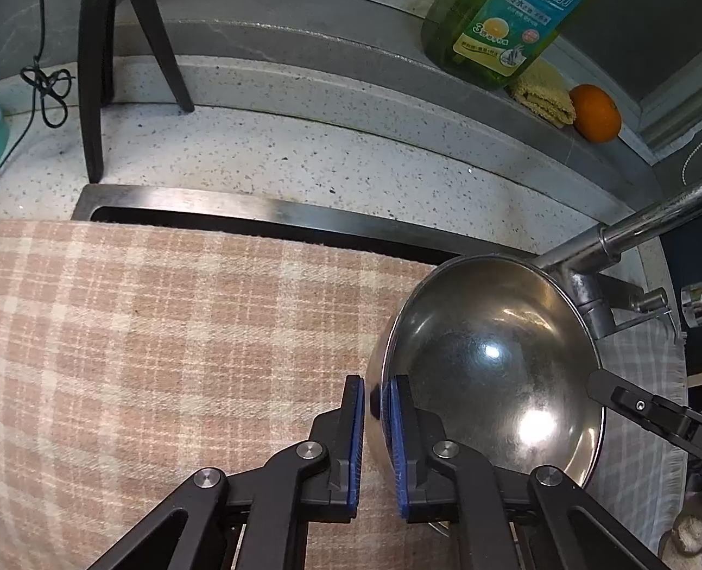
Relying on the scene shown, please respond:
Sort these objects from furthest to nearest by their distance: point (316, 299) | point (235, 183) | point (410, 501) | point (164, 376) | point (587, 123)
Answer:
point (587, 123)
point (235, 183)
point (316, 299)
point (164, 376)
point (410, 501)

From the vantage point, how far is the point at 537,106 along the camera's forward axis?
259 millimetres

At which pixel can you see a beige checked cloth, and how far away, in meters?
[139,349], 0.153 meters

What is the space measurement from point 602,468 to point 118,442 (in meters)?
0.389

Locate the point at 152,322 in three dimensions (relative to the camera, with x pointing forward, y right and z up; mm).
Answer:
(161, -110, -20)

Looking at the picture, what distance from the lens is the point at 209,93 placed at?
241 mm

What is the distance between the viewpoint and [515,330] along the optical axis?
0.172m

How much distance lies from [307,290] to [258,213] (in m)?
0.081

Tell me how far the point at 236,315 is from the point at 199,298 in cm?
2.3

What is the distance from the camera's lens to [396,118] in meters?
0.277

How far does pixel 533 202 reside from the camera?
346mm

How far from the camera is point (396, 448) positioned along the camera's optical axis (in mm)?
81

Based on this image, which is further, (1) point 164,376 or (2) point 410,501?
(1) point 164,376

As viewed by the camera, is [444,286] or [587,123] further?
[587,123]

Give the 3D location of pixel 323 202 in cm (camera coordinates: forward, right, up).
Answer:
(25.7, -2.2, 6.5)

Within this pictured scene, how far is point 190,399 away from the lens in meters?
0.153

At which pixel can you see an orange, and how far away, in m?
[594, 111], 0.258 m

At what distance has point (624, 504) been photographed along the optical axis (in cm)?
21.5

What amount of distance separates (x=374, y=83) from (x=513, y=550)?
30.7 cm

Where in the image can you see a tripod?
[106,56]

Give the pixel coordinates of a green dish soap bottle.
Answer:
(519, 2)

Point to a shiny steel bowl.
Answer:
(493,366)
